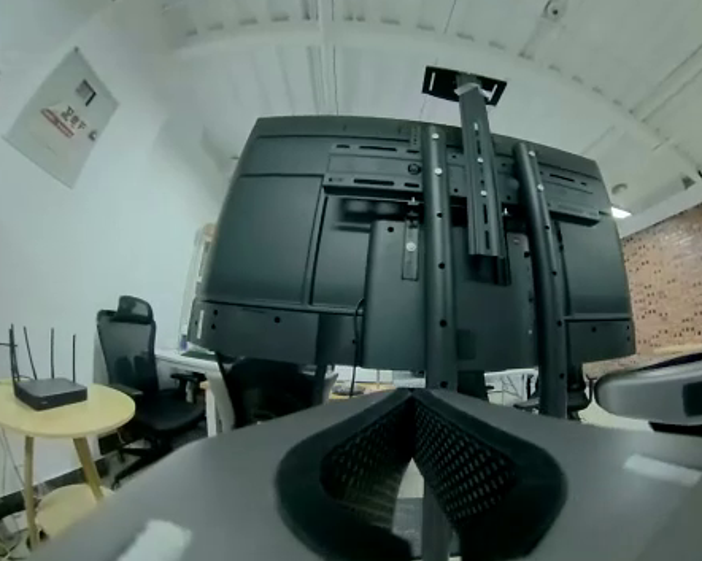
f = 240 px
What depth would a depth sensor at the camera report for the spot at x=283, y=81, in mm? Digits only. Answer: 1636
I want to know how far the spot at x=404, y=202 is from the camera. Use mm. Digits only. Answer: 491
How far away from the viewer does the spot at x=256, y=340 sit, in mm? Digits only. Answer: 471
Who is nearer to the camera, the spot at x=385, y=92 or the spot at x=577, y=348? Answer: spot at x=577, y=348
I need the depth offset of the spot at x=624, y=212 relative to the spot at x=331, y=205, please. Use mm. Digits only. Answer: 1130
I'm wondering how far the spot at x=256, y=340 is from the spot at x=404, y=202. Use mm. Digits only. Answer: 415
